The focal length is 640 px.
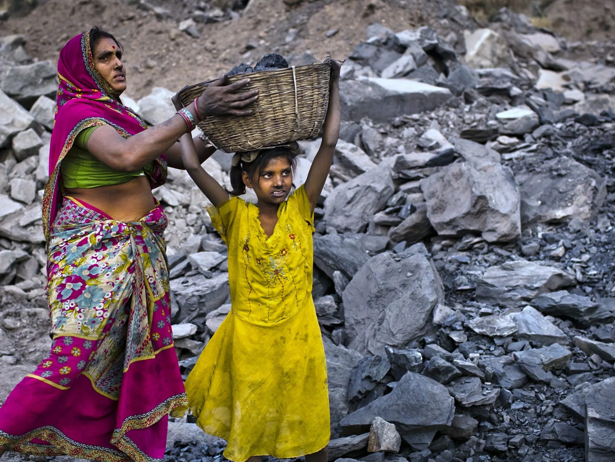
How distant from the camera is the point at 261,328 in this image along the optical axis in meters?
2.42

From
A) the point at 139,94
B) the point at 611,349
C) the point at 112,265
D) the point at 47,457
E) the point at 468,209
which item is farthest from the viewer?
the point at 139,94

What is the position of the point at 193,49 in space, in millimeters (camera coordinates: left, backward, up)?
(2122, -11762, 3368)

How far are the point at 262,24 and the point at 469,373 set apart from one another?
9816 mm

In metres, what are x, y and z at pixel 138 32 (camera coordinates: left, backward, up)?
(3.32, -12.37, 3.89)

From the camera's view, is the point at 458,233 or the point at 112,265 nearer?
the point at 112,265

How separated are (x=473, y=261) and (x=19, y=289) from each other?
3829 millimetres

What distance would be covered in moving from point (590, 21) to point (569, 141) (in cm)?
1074

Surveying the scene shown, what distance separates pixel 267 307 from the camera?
2.42 m

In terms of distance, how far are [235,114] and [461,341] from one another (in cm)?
224

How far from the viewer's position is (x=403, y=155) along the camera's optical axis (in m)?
5.89

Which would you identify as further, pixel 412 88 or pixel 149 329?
pixel 412 88

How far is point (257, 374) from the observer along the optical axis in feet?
7.86

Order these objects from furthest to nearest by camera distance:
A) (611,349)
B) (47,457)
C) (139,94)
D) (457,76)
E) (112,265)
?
(139,94) → (457,76) → (611,349) → (47,457) → (112,265)

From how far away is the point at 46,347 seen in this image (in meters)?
4.66

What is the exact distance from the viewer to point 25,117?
7.07m

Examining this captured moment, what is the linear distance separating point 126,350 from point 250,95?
3.43ft

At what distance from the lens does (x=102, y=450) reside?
2433 mm

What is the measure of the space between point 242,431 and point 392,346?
1602mm

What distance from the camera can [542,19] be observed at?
14977mm

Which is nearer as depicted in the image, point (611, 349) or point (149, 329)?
point (149, 329)

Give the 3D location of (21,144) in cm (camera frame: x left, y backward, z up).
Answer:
(314, -683, 95)

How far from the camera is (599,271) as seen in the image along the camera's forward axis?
4.50 metres
